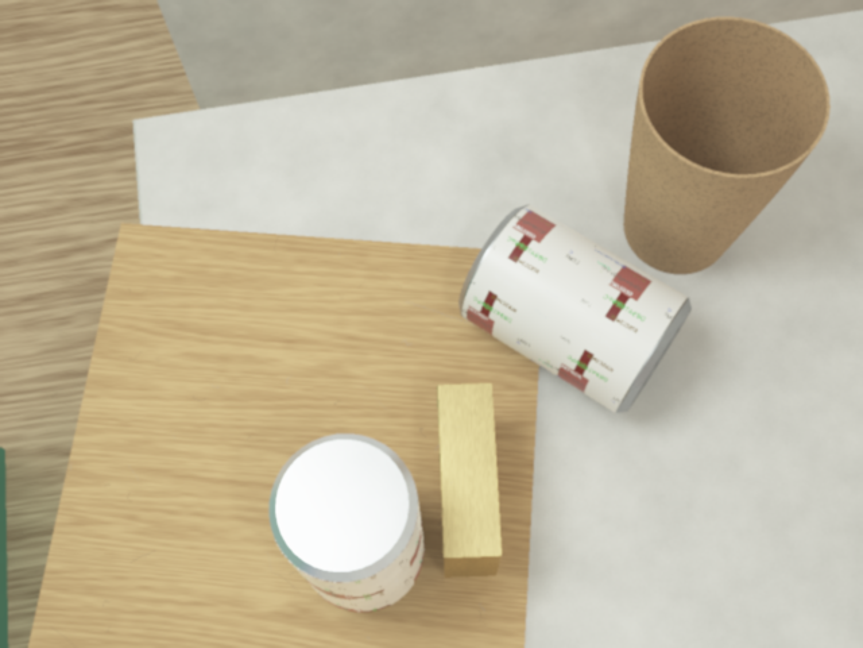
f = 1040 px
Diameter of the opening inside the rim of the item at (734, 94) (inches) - 3.5 inches
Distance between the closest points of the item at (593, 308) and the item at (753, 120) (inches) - 0.9 inches
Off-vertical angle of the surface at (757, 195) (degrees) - 5°
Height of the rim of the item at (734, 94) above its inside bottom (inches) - 5.4 inches
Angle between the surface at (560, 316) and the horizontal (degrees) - 34°
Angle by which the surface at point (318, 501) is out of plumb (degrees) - 90°
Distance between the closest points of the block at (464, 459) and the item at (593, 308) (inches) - 1.3 inches
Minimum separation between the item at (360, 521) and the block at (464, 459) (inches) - 0.4 inches
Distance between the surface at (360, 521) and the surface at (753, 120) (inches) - 12.4 inches
